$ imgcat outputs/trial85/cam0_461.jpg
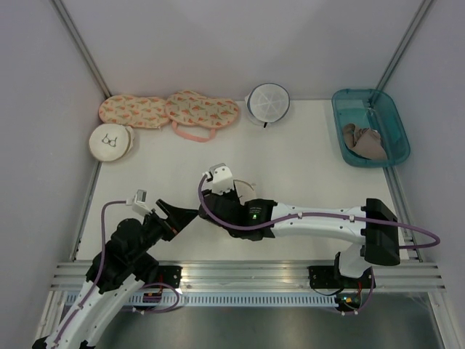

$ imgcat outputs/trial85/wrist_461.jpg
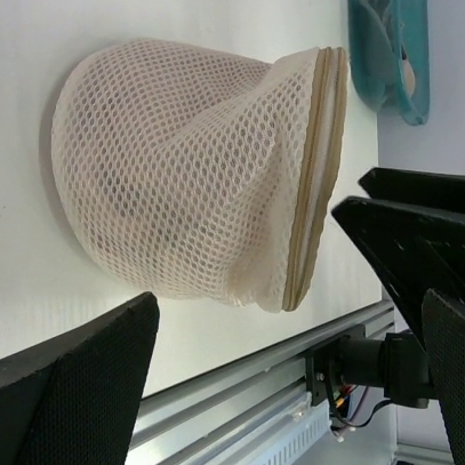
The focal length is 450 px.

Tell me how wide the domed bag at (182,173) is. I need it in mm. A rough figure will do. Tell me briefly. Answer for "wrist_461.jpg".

That'd be about 153 millimeters.

